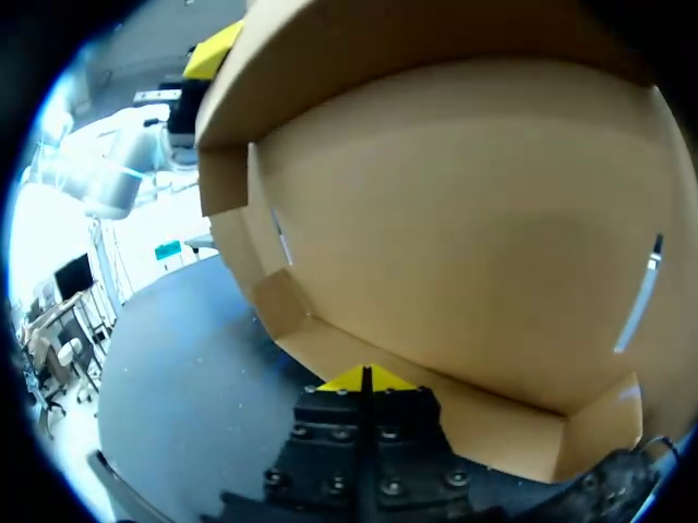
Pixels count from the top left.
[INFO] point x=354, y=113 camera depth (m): 0.069
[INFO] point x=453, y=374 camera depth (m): 0.102
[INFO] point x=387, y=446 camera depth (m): 0.056
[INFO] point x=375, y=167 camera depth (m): 0.077
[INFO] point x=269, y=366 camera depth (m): 0.132
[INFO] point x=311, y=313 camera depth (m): 0.175
